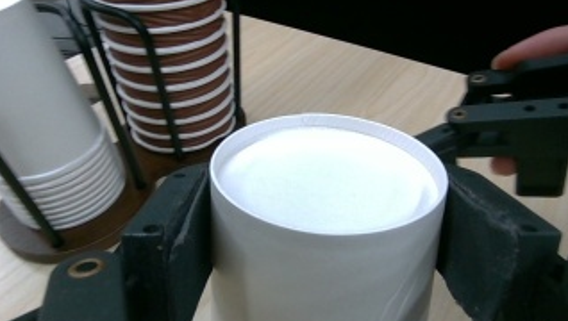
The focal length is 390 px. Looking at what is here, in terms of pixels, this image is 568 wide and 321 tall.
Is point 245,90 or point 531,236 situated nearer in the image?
point 531,236

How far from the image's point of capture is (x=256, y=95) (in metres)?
0.389

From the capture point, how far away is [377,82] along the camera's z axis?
15.80 inches

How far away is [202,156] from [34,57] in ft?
0.439

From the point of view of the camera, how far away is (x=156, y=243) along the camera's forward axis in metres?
0.068

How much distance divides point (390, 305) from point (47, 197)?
0.741 feet

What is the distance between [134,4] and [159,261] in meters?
0.207

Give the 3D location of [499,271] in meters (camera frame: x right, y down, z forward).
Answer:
(0.038, 0.020, 0.068)

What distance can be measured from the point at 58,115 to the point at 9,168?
37mm

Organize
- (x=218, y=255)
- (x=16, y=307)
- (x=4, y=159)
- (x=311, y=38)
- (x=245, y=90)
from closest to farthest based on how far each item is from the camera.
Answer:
(x=218, y=255) → (x=4, y=159) → (x=16, y=307) → (x=245, y=90) → (x=311, y=38)

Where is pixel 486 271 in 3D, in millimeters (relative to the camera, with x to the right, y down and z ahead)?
(38, 21, 71)

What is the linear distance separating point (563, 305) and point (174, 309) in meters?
0.066

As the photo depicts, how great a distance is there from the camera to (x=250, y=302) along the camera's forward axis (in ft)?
0.263

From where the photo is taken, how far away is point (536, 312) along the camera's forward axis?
0.214 feet

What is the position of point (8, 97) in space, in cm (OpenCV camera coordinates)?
(-14.0, -3.2, 19.7)

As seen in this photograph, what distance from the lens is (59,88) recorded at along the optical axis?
0.216 m

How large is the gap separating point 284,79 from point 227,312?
345mm

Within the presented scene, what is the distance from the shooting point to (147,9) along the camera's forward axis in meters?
0.231

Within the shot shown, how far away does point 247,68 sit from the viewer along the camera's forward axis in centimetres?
42.8

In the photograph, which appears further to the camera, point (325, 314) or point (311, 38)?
point (311, 38)

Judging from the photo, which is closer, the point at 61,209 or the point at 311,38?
the point at 61,209

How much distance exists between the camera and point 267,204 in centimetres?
7.9

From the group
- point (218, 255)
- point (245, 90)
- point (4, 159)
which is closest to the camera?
point (218, 255)
